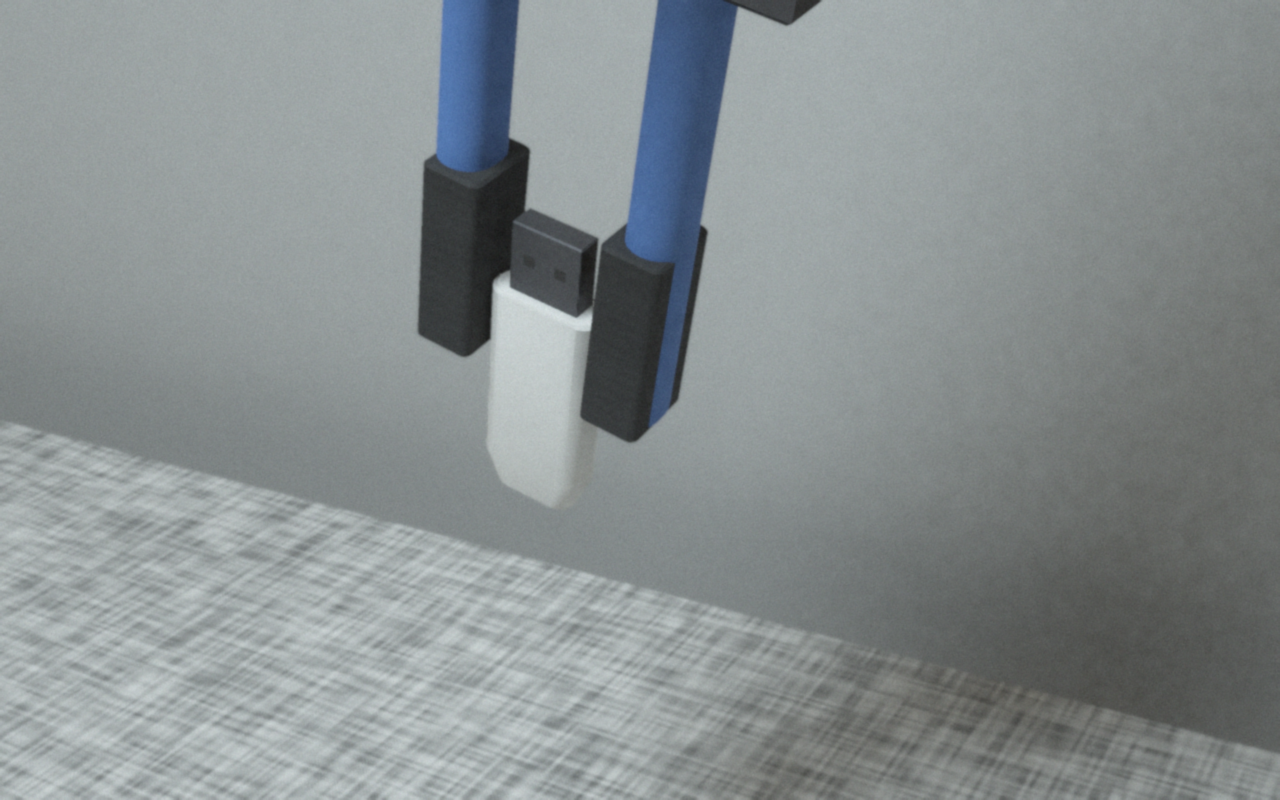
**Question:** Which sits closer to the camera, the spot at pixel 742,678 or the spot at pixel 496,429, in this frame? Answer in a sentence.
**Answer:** I'd say the spot at pixel 496,429.

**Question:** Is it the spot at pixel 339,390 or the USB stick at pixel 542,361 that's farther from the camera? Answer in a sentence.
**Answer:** The spot at pixel 339,390 is deeper.

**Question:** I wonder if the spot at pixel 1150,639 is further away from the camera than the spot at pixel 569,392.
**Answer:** Yes

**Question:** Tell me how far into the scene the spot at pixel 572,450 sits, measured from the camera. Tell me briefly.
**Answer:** Around 25.1 centimetres.

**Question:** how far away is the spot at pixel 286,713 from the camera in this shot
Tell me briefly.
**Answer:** Estimated at 43.6 centimetres.

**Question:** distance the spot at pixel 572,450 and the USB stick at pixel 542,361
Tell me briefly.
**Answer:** 1.6 centimetres

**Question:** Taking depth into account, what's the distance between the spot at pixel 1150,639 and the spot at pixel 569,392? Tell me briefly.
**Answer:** Approximately 27.9 centimetres.

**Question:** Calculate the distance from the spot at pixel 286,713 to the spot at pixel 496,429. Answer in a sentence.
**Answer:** I get 20.8 centimetres.

